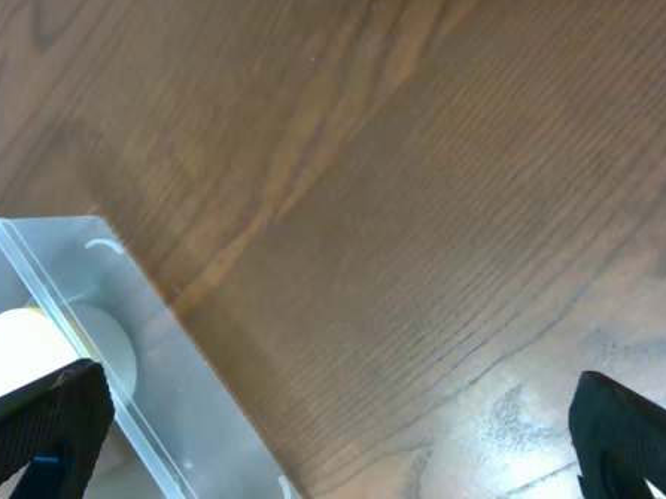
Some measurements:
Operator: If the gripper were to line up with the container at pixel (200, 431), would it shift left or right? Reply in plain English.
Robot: It's left for the container at pixel (200, 431).
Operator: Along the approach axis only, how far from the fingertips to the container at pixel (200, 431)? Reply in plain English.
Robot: It's 21.0 cm.
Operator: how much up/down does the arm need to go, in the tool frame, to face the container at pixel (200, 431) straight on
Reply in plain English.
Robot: Offset is 23.5 cm down.
